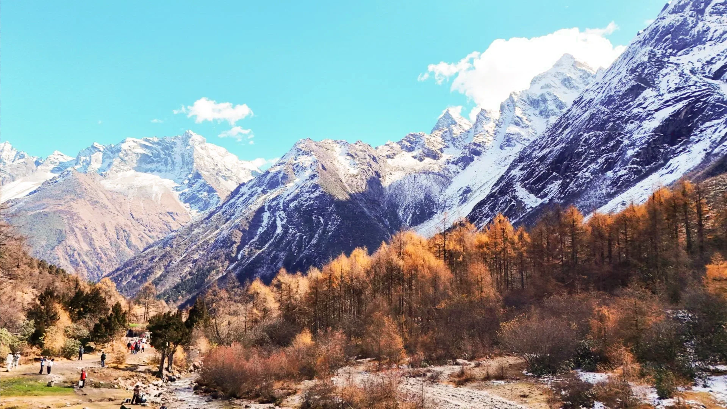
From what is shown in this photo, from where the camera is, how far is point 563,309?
55.7 metres

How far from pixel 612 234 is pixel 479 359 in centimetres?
4045

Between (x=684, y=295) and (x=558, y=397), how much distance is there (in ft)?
71.4

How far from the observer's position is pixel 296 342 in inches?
2530

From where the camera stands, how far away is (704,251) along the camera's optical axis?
60.1 metres

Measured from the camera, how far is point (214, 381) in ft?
172

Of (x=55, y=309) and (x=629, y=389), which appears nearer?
(x=629, y=389)

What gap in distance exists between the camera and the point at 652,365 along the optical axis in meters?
36.8

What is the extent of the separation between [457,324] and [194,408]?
39918 millimetres

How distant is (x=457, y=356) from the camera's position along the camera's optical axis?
58625 millimetres

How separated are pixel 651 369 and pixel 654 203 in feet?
153

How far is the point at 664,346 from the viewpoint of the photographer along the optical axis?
37875 mm

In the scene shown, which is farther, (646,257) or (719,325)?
(646,257)

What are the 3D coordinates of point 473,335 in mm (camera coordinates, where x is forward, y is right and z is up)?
(61219, 17105, -20438)

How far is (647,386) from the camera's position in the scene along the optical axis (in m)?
33.2

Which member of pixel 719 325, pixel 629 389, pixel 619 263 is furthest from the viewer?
pixel 619 263

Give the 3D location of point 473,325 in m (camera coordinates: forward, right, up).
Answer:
(62.75, 17.59, -19.32)

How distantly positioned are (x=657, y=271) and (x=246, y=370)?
60.7 m

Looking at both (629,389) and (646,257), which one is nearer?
(629,389)

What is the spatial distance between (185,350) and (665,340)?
7722cm

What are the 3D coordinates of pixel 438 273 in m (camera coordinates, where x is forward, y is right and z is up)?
(75.56, 14.34, -13.21)

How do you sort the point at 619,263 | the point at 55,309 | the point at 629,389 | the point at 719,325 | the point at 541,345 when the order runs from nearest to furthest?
1. the point at 629,389
2. the point at 719,325
3. the point at 541,345
4. the point at 55,309
5. the point at 619,263

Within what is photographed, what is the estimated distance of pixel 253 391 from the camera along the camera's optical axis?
48594 mm
